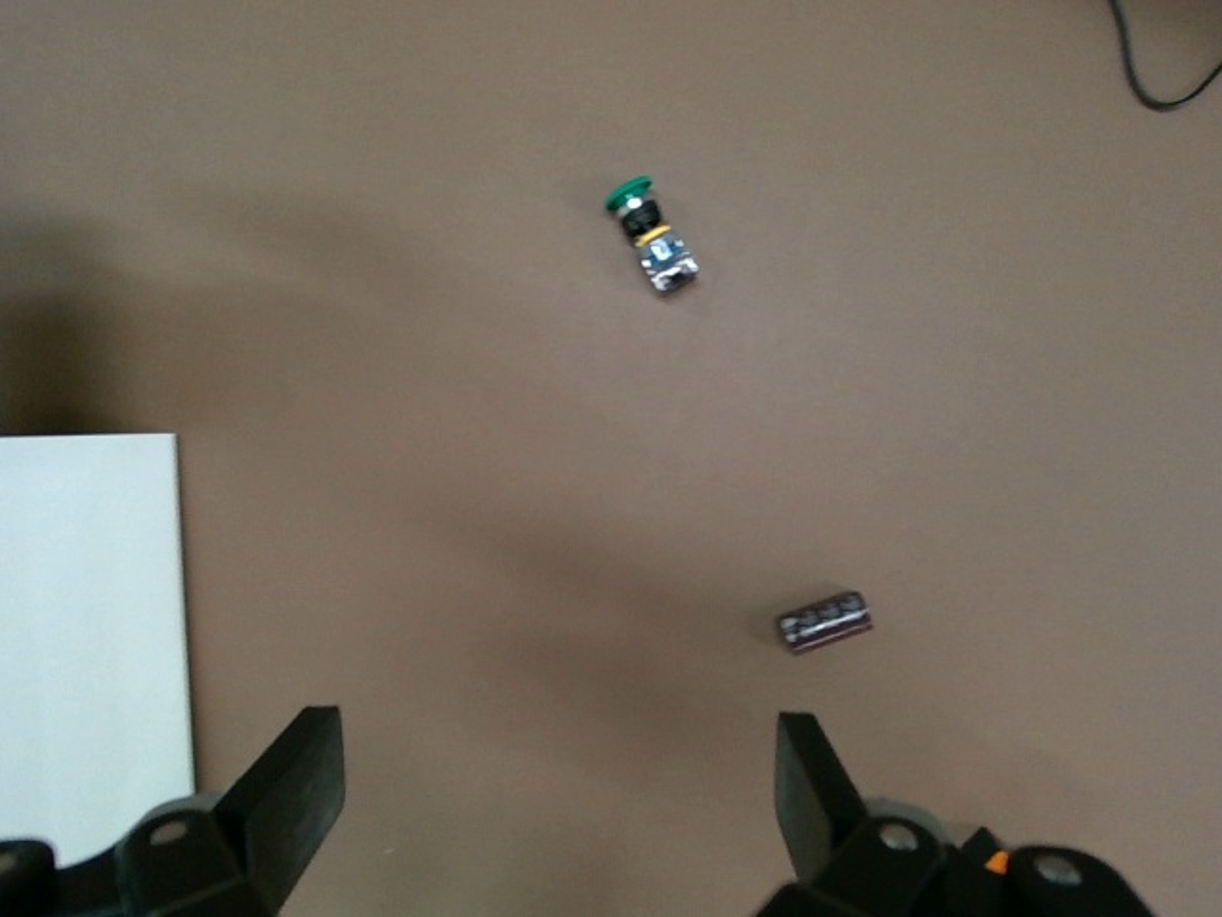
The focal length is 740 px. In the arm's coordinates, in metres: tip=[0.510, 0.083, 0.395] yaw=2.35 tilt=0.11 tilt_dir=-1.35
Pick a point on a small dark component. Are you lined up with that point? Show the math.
Small dark component: pixel (833, 619)
Going straight down, the gripper lands at: (648, 510)
Gap right in the image ~ 0.133 m
Gap up in the image ~ -0.078 m
Image right, in the arm's axes = (cos(yaw), sin(yaw)) = (cos(2.35), sin(2.35)) = (-0.703, 0.711)
Image up, in the arm's axes = (-sin(yaw), cos(yaw)) = (-0.711, -0.703)
Move = gap right * image right + gap up * image up = 0.133 * (-0.703, 0.711) + (-0.078) * (-0.711, -0.703) = (-0.038, 0.149) m
Goal = tip + move = (0.510, 0.083) + (-0.038, 0.149) = (0.472, 0.232) m
Distance to move = sqrt((-0.038)**2 + 0.149**2) = 0.154 m
Lined up (within 0.02 m)? 0.154 >= 0.02, so no
